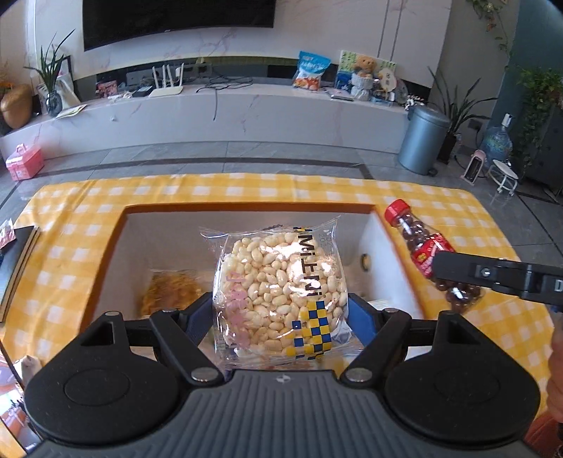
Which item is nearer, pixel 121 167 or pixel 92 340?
pixel 92 340

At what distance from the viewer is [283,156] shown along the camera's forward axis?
54.66 inches

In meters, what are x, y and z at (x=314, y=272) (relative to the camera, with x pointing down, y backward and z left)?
(0.020, -0.139, -0.017)

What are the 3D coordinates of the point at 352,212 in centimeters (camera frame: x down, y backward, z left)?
(-2.6, -29.8, -8.1)

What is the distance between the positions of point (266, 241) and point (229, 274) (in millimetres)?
28

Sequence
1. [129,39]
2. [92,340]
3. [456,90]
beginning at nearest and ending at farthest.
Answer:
1. [92,340]
2. [129,39]
3. [456,90]

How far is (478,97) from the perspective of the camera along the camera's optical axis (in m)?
1.474

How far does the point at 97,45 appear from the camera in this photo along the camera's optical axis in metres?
0.969

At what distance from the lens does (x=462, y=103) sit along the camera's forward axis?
1.448m

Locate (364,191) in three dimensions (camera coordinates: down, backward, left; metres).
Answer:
(-0.091, -0.524, -0.169)

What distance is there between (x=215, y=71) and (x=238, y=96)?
0.326 meters

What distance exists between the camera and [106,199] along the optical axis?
43.9 cm

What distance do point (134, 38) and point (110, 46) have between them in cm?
18.5

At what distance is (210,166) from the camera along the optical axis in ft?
4.159

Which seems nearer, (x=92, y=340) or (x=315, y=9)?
(x=92, y=340)

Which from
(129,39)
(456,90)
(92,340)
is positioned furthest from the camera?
(456,90)

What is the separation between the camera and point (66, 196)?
433 mm

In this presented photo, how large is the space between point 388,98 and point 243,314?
68.06 inches

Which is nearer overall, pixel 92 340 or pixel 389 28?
pixel 92 340

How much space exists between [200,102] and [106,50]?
0.840 m

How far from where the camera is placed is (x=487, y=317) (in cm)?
32.3

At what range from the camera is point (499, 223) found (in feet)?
4.037

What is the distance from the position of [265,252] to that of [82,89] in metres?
2.054
